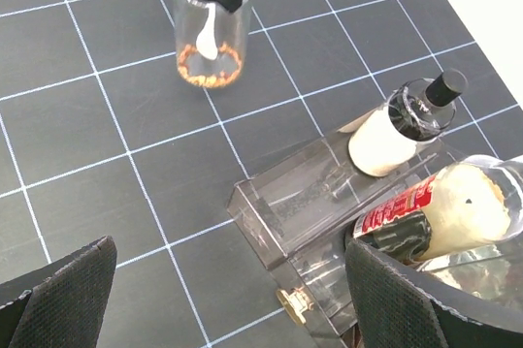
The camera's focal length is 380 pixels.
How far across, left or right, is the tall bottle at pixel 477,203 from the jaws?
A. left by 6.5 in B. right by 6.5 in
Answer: B
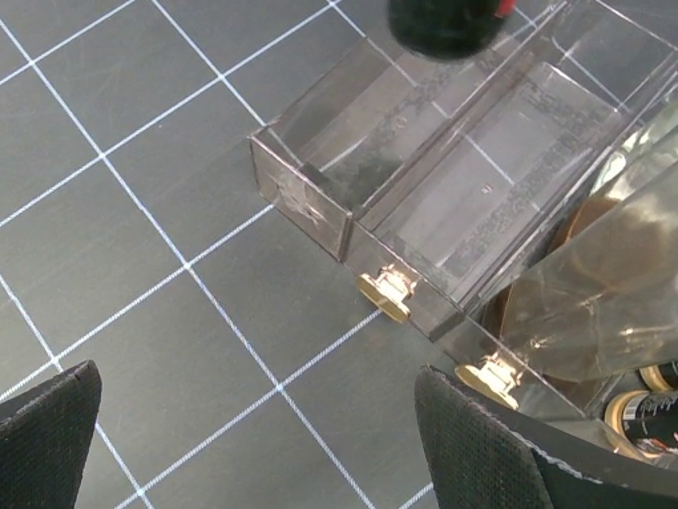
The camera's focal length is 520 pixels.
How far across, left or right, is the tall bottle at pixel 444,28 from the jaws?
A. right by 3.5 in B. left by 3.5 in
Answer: A
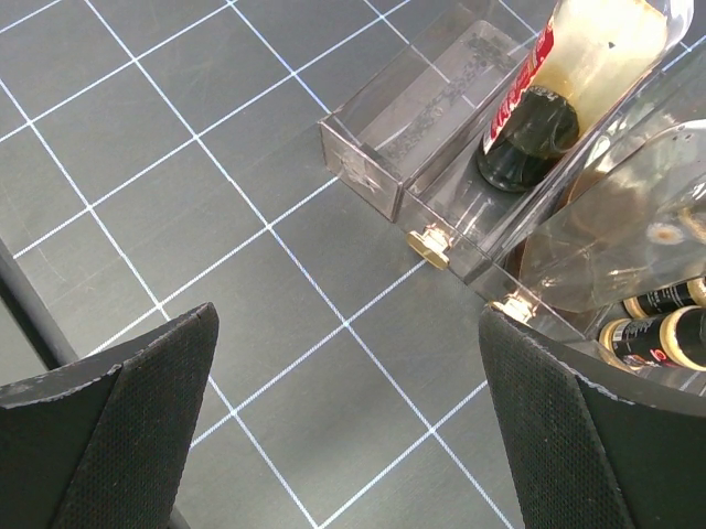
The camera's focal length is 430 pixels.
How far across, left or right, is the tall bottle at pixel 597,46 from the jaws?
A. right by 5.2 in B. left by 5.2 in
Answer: A
